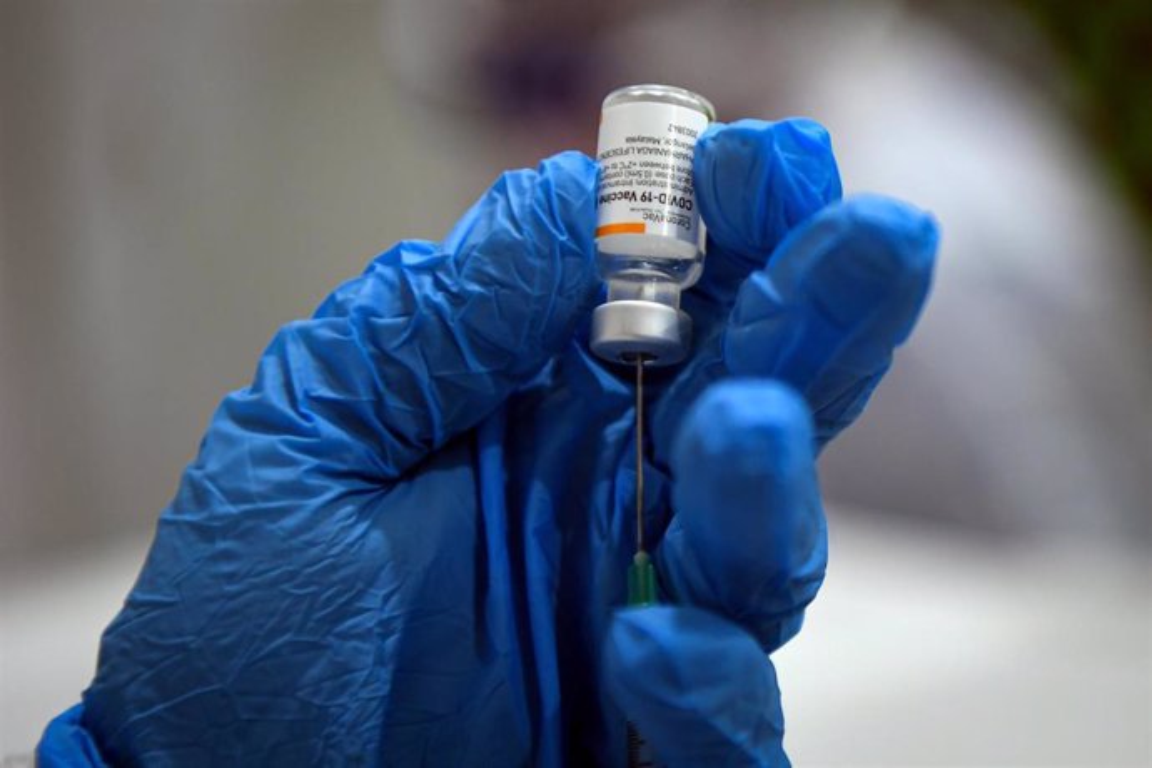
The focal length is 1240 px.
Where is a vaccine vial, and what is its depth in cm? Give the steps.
Pixel: (646, 222)
Opposite edges: (640, 359), (653, 85)
Apparent size = √((653 - 640)² + (359 - 85)²) = 274 px
True size ≈ 3.7 cm
Distance = focal length × true size / apparent size = 1240 × 3.7 / 274 = 16.7 cm
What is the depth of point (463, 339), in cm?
18.4
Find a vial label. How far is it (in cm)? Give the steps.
Pixel: (648, 171)
Opposite edges: (648, 102), (648, 234)
Apparent size = 234 - 102 = 132 px
True size ≈ 1.8 cm
Distance = focal length × true size / apparent size = 1240 × 1.8 / 132 = 16.9 cm
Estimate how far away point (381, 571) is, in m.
0.180
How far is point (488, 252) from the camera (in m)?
0.183
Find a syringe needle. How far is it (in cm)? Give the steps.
Pixel: (640, 453)
Opposite edges: (638, 553), (640, 354)
Apparent size = √((640 - 638)² + (553 - 354)²) = 199 px
True size ≈ 2.7 cm
Distance = focal length × true size / apparent size = 1240 × 2.7 / 199 = 16.8 cm
